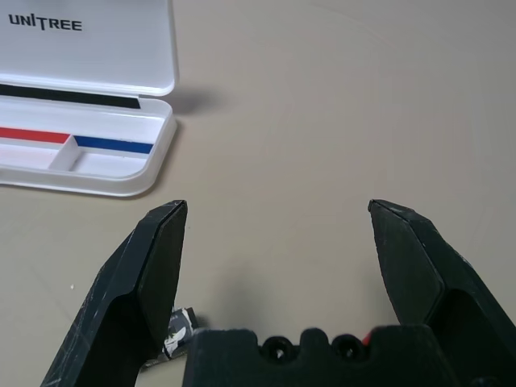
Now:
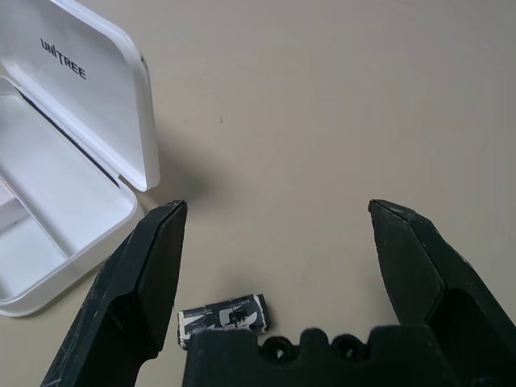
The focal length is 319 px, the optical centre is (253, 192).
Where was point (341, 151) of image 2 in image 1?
[279, 156]
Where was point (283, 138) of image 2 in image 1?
[221, 147]
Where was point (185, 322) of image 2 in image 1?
hidden
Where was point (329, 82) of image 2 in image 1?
[265, 89]
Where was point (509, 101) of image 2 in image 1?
[431, 97]
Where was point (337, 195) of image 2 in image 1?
[276, 199]
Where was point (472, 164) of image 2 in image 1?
[402, 157]
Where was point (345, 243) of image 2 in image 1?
[286, 245]
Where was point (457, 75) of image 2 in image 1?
[384, 76]
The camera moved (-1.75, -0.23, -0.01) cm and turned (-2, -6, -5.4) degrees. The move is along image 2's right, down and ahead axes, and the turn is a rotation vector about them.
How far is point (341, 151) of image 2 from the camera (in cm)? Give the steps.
Same point in image 1: (279, 156)
Lens distortion: small
Corrected for the turn = (279, 156) rotated by (2, 6, 5.4) degrees = (317, 148)
Parallax in x = 317 - 341 = -24 px
Pixels from centre = 317 - 253 = 64 px
Depth = (focal length * move right - pixels from centre * move ahead) / parallax = (319 * (-1.75) - 64 * (-0.01)) / (-24) = (-558.25 - (-0.64)) / (-24) = -557.61 / (-24) = 23.2 cm
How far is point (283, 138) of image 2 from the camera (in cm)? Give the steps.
Same point in image 1: (221, 147)
Lens distortion: small
Corrected for the turn = (221, 147) rotated by (2, 6, 5.4) degrees = (259, 135)
Parallax in x = 259 - 283 = -24 px
Pixels from centre = 259 - 253 = 6 px
Depth = (focal length * move right - pixels from centre * move ahead) / parallax = (319 * (-1.75) - 6 * (-0.01)) / (-24) = (-558.25 - (-0.06)) / (-24) = -558.19 / (-24) = 23.3 cm
